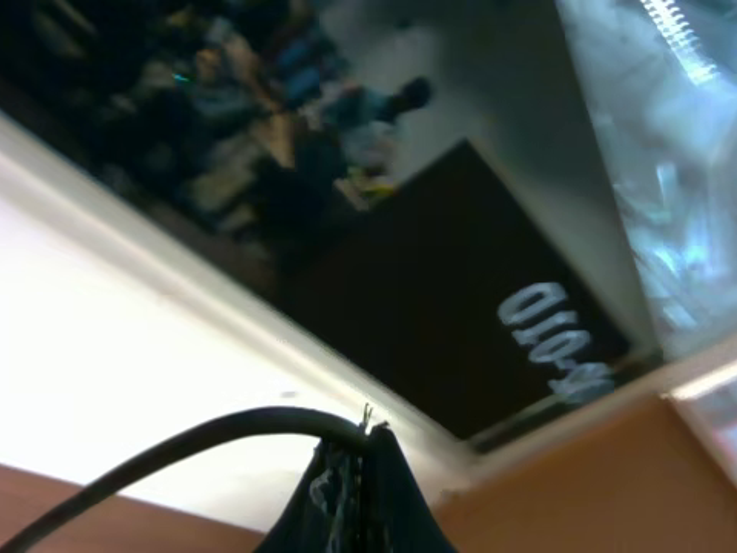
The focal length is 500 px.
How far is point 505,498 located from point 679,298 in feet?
1.633

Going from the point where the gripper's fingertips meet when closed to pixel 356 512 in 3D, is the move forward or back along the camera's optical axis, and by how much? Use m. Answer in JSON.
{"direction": "back", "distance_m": 0.031}

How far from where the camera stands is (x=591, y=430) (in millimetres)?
972

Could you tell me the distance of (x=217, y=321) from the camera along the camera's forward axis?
1.828ft

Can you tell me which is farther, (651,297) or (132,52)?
(651,297)

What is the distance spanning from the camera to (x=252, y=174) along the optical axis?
0.514 meters

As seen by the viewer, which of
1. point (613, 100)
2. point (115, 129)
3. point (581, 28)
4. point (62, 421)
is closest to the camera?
point (115, 129)

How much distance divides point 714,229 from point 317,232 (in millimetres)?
613

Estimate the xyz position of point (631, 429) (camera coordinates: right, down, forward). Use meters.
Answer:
(0.497, 0.288, 0.933)

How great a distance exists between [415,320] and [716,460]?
0.578 meters

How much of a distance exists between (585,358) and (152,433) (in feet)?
2.349

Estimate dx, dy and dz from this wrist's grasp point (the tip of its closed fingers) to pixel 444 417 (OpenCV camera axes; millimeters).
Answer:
(142, 228, 832)

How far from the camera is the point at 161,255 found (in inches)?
20.40

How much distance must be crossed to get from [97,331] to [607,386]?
2.953 ft

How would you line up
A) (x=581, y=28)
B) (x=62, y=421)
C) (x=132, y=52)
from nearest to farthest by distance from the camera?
(x=132, y=52)
(x=581, y=28)
(x=62, y=421)

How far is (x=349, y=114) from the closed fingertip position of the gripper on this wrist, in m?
0.443

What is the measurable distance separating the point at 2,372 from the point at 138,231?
21.9 centimetres

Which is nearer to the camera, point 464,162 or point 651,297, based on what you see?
point 464,162

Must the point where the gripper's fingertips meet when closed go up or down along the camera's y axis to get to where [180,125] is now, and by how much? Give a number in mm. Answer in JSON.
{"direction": "up", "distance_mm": 176}

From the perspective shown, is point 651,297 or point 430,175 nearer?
point 430,175

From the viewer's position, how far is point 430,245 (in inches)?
24.64

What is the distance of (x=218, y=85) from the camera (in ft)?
1.481

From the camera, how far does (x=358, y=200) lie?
56.0 centimetres

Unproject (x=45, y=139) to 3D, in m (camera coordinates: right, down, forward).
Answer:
(-0.285, -0.121, 0.437)

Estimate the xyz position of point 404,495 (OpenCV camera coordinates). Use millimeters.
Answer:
(5, 30, 67)

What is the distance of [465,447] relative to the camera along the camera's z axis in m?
1.058

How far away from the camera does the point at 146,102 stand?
0.446 m
